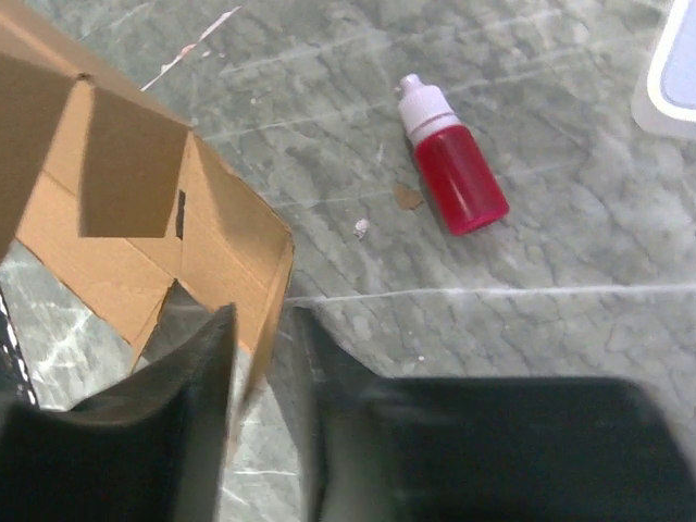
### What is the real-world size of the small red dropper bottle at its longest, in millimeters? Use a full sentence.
Physically, the small red dropper bottle is about 60 mm in length.

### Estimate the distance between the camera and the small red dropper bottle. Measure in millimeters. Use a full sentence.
The depth of the small red dropper bottle is 154 mm.

